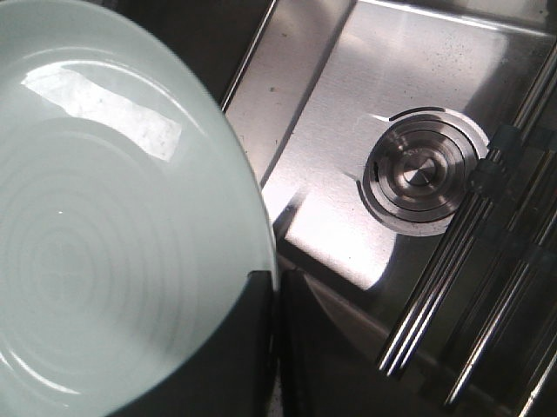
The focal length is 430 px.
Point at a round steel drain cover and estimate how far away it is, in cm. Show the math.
Position in the image: (420, 162)
Endpoints: (389, 228), (449, 112)
Size in pixels = sqrt((449 - 389)**2 + (228 - 112)**2) = 131 px
Real size ~ 13.5 cm
Depth = focal length * real size / size in pixels = 430 * 13.5 / 131 = 44.3 cm
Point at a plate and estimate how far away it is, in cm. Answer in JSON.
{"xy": [136, 230], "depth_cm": 15.2}
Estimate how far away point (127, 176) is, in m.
0.153
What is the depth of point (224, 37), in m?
0.586
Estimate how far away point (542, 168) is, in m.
0.299
